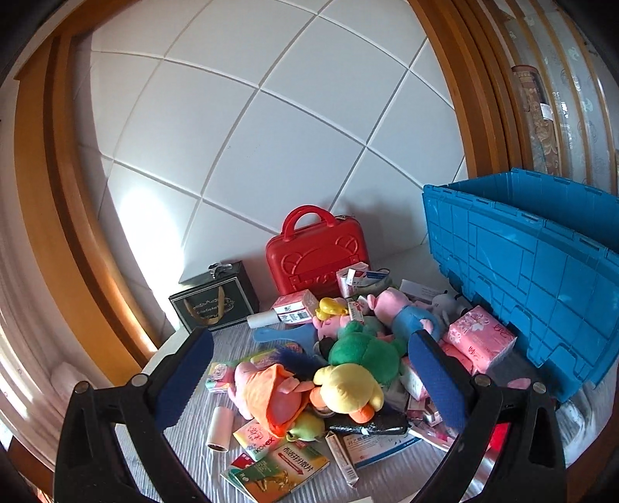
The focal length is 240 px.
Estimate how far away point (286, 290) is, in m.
0.697
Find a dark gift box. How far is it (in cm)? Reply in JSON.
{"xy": [215, 306], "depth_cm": 73.8}
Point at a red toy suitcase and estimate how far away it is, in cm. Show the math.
Location: (317, 255)
Opposite edges: (267, 262), (365, 241)
Apparent span = √((365 − 267)² + (262 − 241)²) = 100 px
True span ≈ 29.3 cm
Depth = focal length × true span / apparent span = 240 × 29.3 / 100 = 70.3 cm
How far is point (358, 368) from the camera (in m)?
0.334
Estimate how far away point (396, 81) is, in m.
0.667
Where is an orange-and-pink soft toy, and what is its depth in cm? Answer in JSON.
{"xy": [271, 395], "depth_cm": 33.4}
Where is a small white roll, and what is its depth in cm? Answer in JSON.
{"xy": [221, 430], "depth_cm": 37.1}
